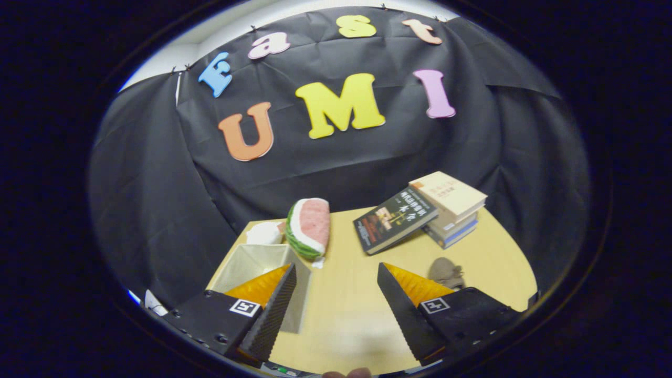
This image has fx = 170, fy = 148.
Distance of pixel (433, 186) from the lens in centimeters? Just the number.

55.7

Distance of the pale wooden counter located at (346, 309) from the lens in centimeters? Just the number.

33.4

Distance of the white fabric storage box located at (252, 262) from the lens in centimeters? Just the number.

46.8

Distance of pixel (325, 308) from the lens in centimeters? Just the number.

34.8

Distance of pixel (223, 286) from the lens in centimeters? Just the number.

31.2

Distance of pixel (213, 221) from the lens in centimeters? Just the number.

83.3

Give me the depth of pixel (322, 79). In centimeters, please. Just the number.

59.6

